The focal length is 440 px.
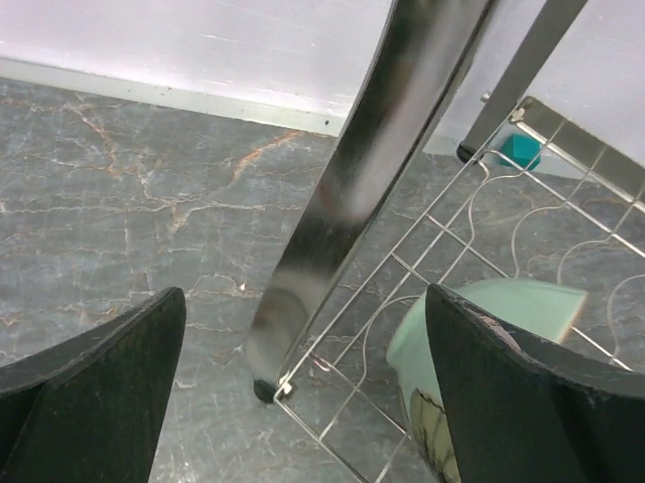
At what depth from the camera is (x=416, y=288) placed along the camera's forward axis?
33.4cm

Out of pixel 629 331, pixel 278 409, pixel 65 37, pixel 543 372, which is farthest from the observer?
pixel 65 37

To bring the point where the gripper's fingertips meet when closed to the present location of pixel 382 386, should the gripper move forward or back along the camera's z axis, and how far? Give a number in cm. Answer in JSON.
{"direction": "forward", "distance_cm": 15.3}

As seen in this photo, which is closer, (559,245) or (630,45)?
(630,45)

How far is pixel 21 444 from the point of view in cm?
6.2

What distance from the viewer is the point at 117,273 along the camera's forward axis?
316 mm

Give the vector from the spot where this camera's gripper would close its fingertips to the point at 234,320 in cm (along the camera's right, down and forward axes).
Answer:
(-5.7, 3.8, 16.2)

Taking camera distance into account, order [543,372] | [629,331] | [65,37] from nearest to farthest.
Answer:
[543,372]
[629,331]
[65,37]

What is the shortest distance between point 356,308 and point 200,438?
0.451ft

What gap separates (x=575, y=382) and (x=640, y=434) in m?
0.016

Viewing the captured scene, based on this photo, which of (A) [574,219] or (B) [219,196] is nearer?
(B) [219,196]

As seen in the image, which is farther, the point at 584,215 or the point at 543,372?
the point at 584,215

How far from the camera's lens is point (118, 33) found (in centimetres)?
35.5

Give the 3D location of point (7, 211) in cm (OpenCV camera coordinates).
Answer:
(-24.5, -2.3, 32.8)

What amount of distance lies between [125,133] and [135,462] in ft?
1.068

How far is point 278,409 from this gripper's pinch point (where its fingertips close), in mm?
170

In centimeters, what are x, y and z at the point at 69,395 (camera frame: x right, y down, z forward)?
(-4.5, 2.7, 7.5)

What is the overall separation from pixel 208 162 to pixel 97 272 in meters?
0.123

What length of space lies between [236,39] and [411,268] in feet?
0.752

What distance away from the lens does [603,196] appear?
0.387 meters

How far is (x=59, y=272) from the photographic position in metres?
0.313

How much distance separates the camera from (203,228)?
13.27 inches

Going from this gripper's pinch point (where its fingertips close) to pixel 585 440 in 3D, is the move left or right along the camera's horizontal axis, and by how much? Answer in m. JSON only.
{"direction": "right", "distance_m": 0.045}

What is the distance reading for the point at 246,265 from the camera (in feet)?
1.077

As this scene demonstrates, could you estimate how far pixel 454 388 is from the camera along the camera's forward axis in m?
0.121

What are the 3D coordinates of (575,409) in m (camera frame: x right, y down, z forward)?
(0.038, 0.025, 0.067)

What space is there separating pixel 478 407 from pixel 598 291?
303mm
